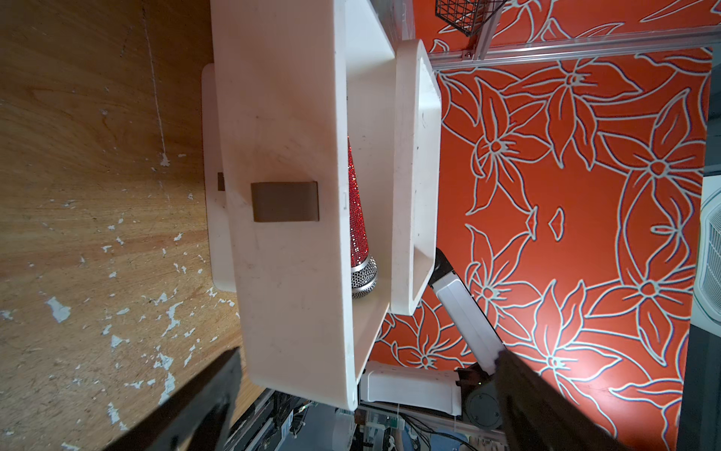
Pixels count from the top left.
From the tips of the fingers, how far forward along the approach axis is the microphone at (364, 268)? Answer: 14.3 cm ahead.
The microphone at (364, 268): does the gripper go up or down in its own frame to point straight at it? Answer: The gripper should go down.
